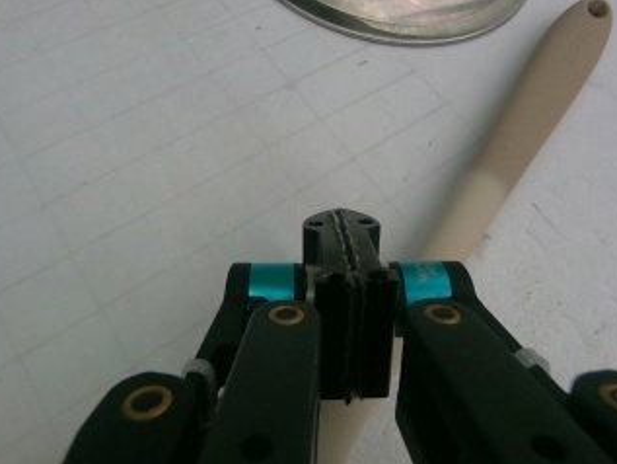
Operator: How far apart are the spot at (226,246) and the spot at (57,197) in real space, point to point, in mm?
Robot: Roughly 56 millimetres.
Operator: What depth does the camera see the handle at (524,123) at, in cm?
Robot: Roughly 15.8 centimetres.
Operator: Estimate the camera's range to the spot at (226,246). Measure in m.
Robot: Roughly 0.132 metres.
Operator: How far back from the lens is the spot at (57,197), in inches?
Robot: Roughly 5.1 inches.
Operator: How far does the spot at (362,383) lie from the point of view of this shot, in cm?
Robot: Roughly 7.8 centimetres.
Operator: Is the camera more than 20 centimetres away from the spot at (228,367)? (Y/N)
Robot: N.
